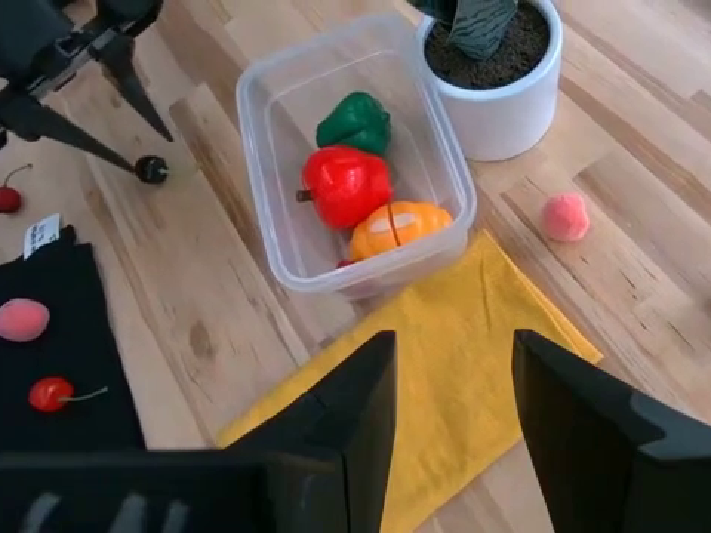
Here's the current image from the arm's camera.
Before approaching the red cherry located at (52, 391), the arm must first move 27.6 centimetres left and 15.0 centimetres down.
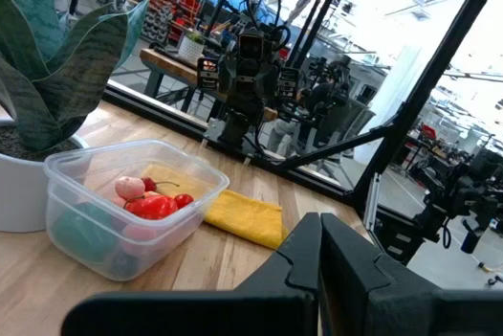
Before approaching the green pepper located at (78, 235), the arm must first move 20.3 centimetres left and 8.7 centimetres down.
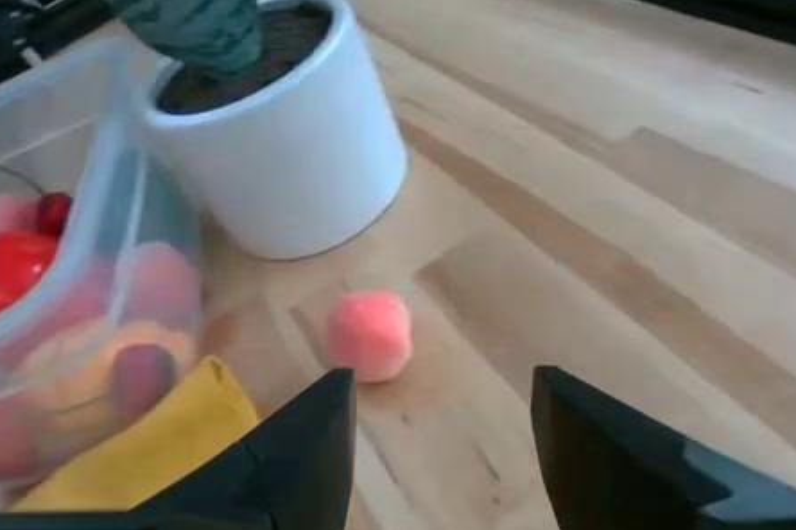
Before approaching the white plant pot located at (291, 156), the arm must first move 5.0 centimetres left and 2.7 centimetres up.
